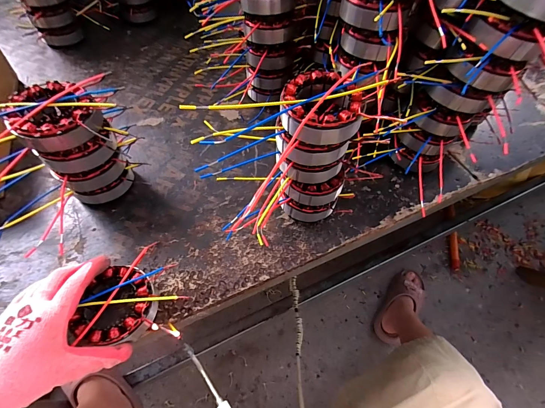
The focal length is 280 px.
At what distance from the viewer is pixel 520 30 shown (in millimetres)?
307

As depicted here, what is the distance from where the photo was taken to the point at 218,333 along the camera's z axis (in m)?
0.694

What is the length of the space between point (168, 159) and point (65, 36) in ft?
1.378

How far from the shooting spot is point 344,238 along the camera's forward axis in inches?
16.13

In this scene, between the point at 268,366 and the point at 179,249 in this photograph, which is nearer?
the point at 179,249

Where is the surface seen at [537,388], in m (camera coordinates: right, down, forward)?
(0.730, 0.510, 0.777)

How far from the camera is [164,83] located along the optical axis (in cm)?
58.6

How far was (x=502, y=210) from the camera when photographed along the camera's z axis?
1.081m

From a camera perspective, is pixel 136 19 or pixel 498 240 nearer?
pixel 136 19

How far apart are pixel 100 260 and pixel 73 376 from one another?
11.2cm

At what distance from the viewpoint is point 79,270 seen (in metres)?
0.296

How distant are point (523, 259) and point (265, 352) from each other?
0.943m

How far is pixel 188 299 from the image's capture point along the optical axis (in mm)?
349

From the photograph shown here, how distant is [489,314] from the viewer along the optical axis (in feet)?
2.875

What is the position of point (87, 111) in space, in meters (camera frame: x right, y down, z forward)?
(-0.204, -0.101, 0.310)

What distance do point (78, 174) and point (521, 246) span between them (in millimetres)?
1333

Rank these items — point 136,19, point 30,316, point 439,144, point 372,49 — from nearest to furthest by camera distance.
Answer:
point 30,316 < point 372,49 < point 439,144 < point 136,19

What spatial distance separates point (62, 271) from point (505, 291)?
1.177m

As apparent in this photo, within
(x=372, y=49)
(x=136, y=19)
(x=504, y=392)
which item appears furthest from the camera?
(x=504, y=392)

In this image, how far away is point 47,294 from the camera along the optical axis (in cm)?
27.2

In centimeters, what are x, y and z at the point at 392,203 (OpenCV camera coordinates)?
(19.3, 0.0, 45.1)

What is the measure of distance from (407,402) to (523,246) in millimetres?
904

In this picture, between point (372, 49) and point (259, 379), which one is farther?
point (259, 379)
